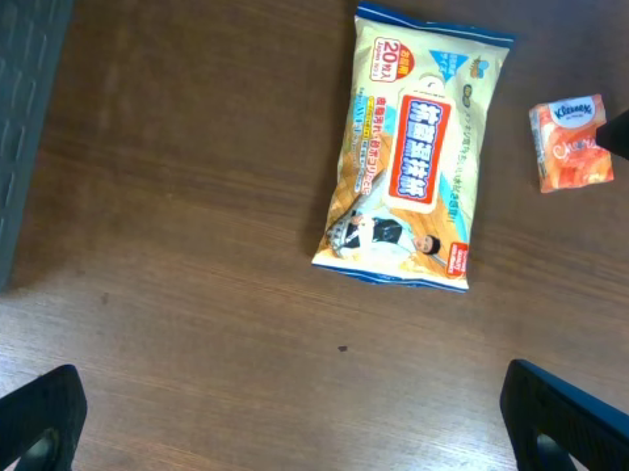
**Question:** Please report the distance between the fingertips and the small orange packet.
**Answer:** 0.367 metres.

